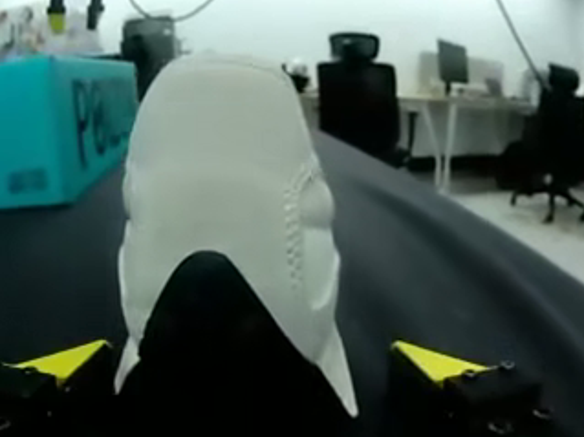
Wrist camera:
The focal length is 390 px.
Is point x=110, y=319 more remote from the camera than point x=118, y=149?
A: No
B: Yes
A
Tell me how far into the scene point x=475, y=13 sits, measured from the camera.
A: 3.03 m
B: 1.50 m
A
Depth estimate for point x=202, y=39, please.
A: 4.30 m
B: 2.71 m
B
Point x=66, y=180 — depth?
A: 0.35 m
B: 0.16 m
A
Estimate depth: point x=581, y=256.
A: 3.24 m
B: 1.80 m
B
